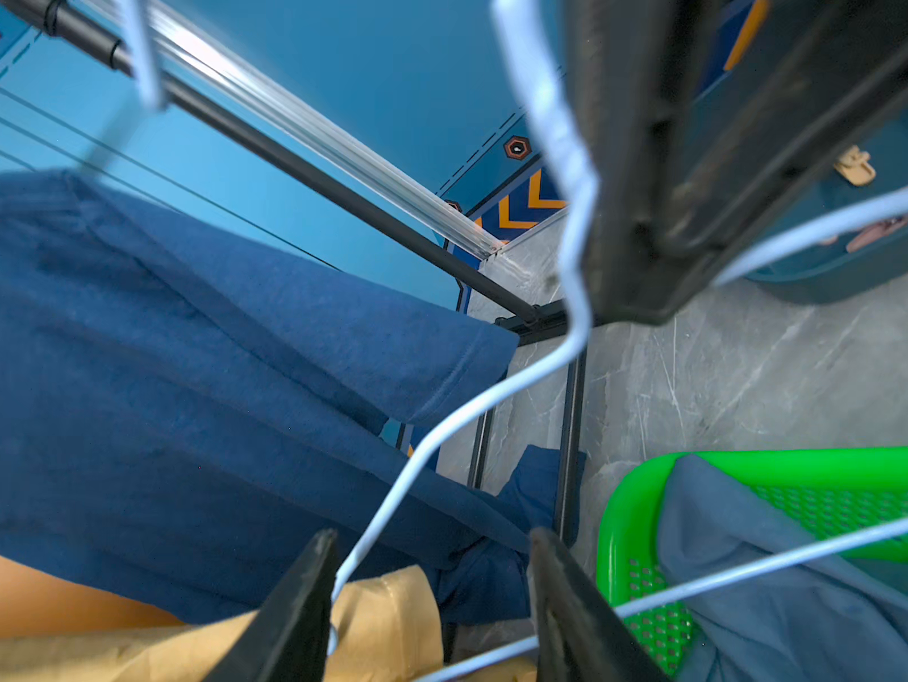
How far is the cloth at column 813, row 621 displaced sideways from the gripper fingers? right: 20.1 cm
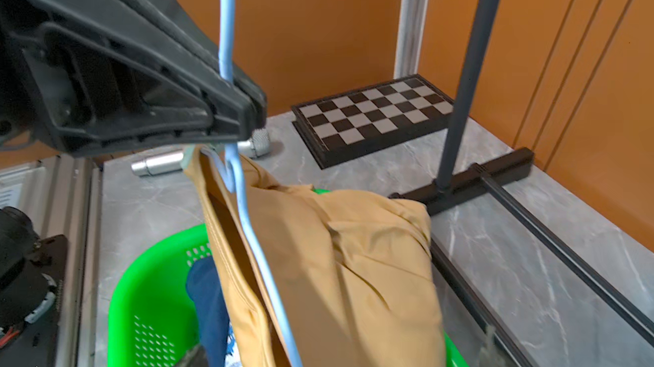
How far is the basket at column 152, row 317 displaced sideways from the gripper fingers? left: 19.8 cm
